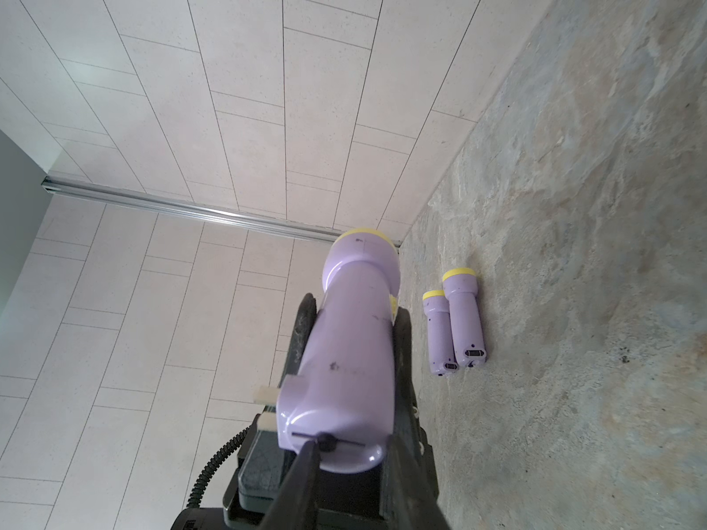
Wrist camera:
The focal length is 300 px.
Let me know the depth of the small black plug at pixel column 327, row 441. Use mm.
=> Maybe 93 mm.
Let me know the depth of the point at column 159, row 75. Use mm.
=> Maybe 515 mm.
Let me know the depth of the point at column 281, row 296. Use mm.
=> Maybe 788 mm.
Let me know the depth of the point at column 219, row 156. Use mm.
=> Maybe 656 mm.
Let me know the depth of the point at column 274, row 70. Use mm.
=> Maybe 490 mm.
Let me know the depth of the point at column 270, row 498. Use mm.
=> Maybe 134 mm.
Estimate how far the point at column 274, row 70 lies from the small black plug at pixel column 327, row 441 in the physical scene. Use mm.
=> It comes to 538 mm.
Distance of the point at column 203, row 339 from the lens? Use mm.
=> Looks like 715 mm.
